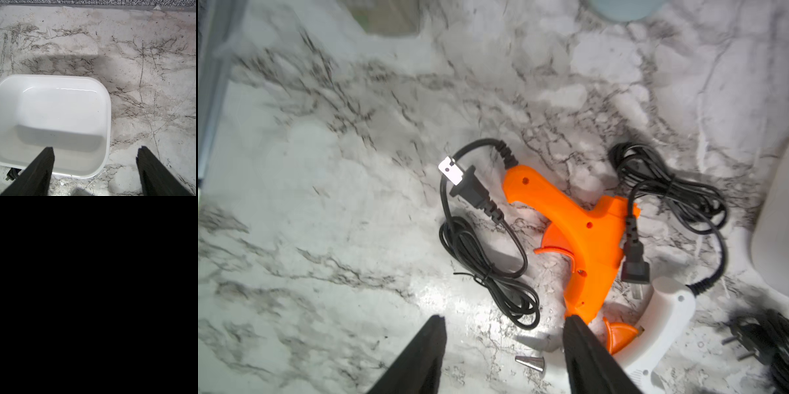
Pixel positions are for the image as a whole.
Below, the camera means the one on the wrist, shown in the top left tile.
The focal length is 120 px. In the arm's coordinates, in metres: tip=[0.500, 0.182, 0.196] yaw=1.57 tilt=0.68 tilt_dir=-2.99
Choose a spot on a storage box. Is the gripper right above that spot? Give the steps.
Storage box: pixel (47, 107)
Going straight down, the gripper lands at: (104, 132)
Error right in the image ≈ -0.141 m
Error up in the image ≈ 0.041 m
Image right, in the arm's axes = (cos(yaw), sin(yaw)) = (cos(1.57), sin(1.57)) = (0.001, 1.000)
Image up, in the arm's axes = (-sin(yaw), cos(yaw)) = (-1.000, 0.001)
Move = error right × image right + error up × image up = -0.141 × (0.001, 1.000) + 0.041 × (-1.000, 0.001) = (-0.041, -0.141) m
Goal = tip + move = (0.500, 0.182) + (-0.041, -0.141) = (0.459, 0.041) m
Length of the move = √((-0.041)² + (-0.141)²) = 0.147 m
Lined up (within 0.02 m)? 0.147 ≥ 0.02, so no
